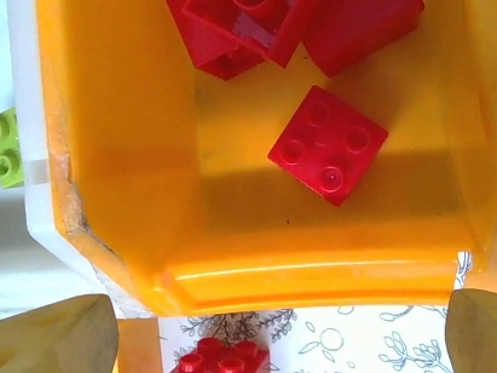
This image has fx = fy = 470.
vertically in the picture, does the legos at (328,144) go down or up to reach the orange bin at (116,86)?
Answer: up
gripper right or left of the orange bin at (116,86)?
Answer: right
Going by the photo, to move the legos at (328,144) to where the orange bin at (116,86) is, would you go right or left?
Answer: left
